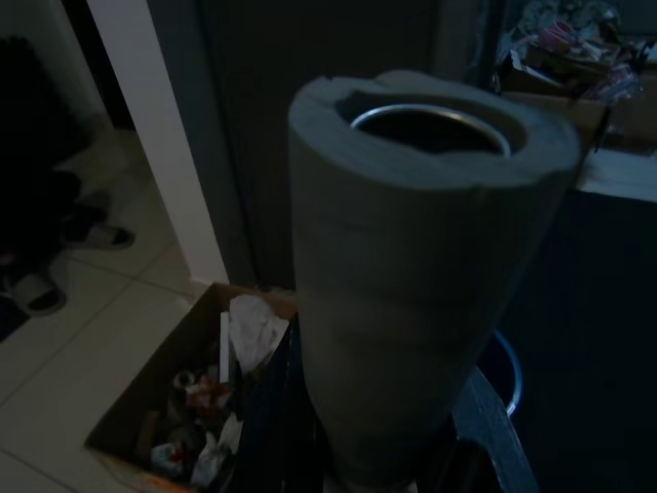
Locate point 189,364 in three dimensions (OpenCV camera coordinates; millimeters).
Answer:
(-240, 201, 702)

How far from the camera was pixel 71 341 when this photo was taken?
0.84 m

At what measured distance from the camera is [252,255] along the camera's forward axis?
85.0 centimetres

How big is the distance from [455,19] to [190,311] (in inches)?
22.73

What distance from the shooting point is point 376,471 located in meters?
0.07

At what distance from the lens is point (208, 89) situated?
62.7cm

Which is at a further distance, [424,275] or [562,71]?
[562,71]

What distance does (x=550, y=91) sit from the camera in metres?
1.00

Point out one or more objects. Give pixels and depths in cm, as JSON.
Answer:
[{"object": "grey foam-covered tube", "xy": [410, 268], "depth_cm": 4.9}]

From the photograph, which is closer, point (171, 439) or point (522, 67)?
point (171, 439)

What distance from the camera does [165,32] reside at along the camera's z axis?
1.772ft

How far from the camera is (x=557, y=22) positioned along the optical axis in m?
1.04

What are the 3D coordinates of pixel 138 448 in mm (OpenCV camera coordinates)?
(-285, 300, 612)

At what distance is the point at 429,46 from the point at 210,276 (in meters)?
0.58

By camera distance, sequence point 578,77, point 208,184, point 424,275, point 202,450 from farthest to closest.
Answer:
point 578,77
point 208,184
point 202,450
point 424,275

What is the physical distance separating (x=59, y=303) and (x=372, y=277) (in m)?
1.04

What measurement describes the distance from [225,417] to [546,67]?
103.8cm

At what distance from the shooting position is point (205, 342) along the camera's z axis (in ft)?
2.45
